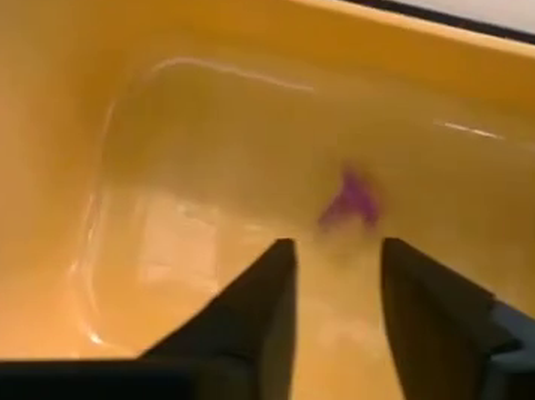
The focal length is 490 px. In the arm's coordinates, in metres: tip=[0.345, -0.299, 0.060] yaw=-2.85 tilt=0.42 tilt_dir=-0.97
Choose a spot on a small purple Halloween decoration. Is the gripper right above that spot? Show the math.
Small purple Halloween decoration: at (348, 198)
Where the gripper would land: (353, 234)
Offset right in the picture ~ -0.002 m
Offset up in the picture ~ 0.012 m
Picture right, in the arm's axes = (cos(yaw), sin(yaw)) = (cos(-2.85), sin(-2.85)) = (-0.958, -0.287)
Picture up, in the arm's axes = (-sin(yaw), cos(yaw)) = (0.287, -0.958)
Move = offset right * picture right + offset up * picture up = -0.002 * (-0.958, -0.287) + 0.012 * (0.287, -0.958) = (0.005, -0.011) m
New position = tip + move = (0.345, -0.299) + (0.005, -0.011) = (0.350, -0.310) m
Distance to move = sqrt(0.005**2 + (-0.011)**2) = 0.012 m
Lined up (within 0.02 m)? 0.012 < 0.02, so yes
